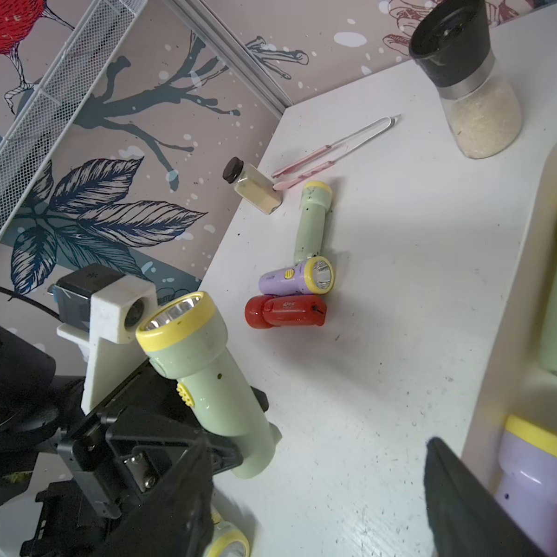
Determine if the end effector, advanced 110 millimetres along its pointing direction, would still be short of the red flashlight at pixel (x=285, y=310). yep
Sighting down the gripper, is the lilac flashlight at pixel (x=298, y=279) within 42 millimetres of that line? nope
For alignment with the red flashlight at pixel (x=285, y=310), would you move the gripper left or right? left
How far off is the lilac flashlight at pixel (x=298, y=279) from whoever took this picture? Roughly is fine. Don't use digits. three hundred ninety-nine millimetres
